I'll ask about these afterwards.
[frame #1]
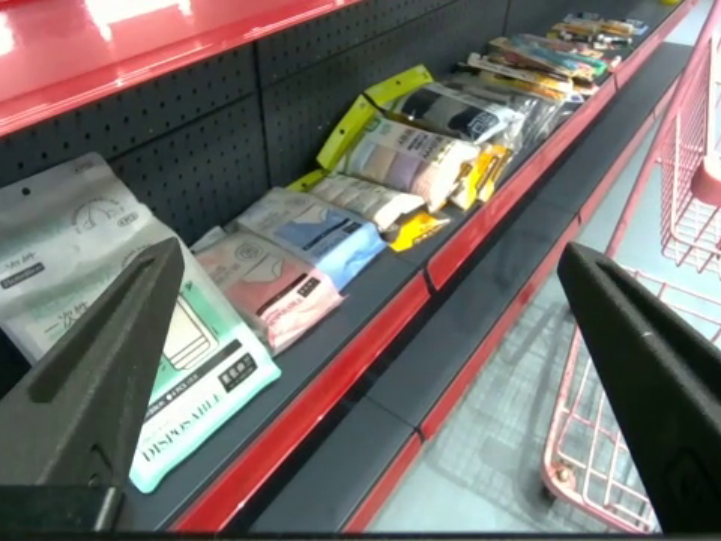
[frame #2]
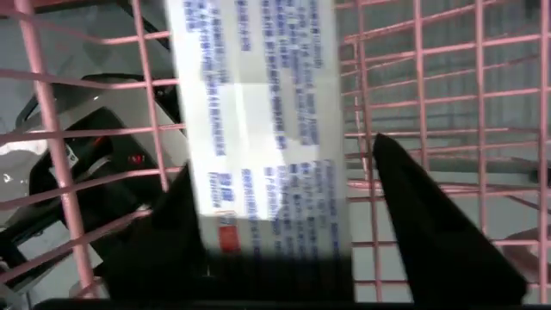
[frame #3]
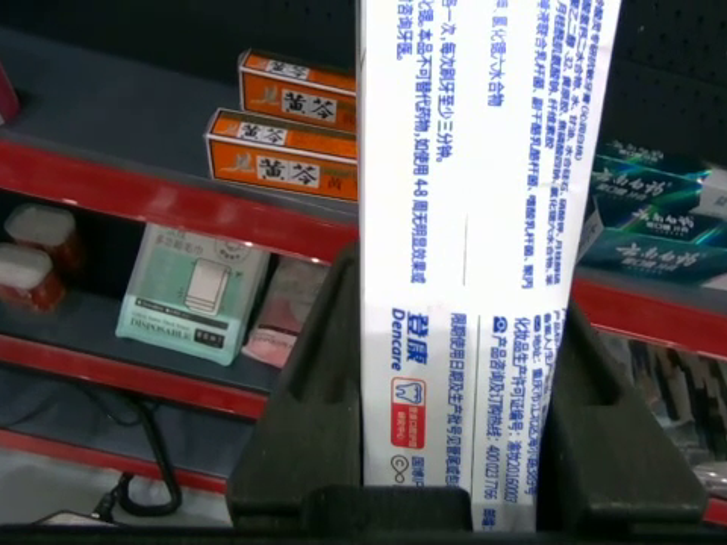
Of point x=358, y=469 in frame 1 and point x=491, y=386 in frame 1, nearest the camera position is point x=358, y=469 in frame 1.
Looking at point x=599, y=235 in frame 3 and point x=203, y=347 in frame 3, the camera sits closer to point x=599, y=235 in frame 3.
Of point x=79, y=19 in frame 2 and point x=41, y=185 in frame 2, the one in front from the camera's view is point x=41, y=185 in frame 2.
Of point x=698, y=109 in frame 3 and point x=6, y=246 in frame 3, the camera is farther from point x=6, y=246 in frame 3.
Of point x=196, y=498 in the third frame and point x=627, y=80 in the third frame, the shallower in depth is point x=627, y=80 in the third frame.
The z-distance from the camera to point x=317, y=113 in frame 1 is 827 millimetres.
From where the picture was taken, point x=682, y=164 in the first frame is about 649 millimetres away.
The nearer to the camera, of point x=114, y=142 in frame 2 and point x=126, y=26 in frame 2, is point x=114, y=142 in frame 2.
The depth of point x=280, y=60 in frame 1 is 720 millimetres.
